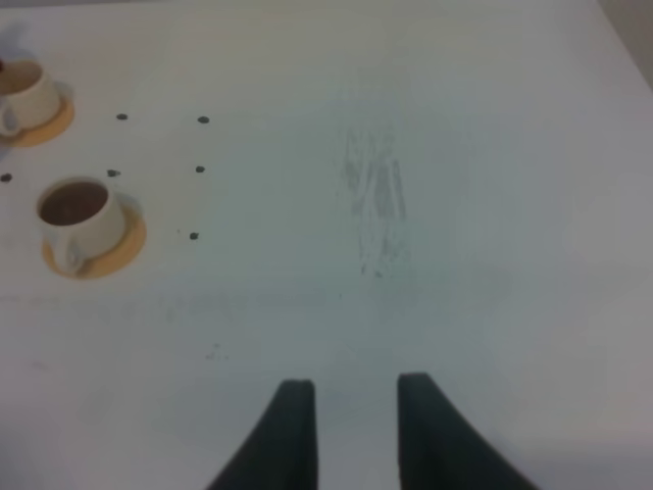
In this image, is point column 506, row 239 over 11in away from the camera? Answer yes or no. -> Yes
When you look at this picture and think about how far things are from the camera, which would you say is nearer, point column 371, row 48 or point column 134, row 211? -> Point column 134, row 211
Along the viewing direction, how far away is point column 532, row 347 (inches)? Round it. -> Approximately 16in
